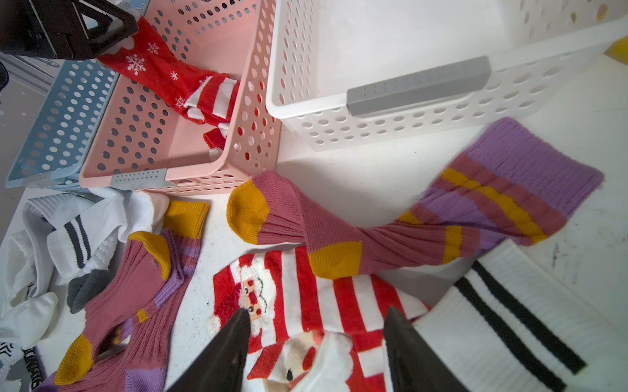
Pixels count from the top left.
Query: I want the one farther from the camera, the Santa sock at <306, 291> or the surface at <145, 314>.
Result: surface at <145, 314>
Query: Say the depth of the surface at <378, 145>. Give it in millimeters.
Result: 219
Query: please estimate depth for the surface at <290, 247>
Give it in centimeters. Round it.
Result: 22
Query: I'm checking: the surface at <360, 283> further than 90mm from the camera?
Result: Yes
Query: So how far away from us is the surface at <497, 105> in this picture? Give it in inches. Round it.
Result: 6
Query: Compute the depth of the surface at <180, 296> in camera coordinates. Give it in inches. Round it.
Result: 10
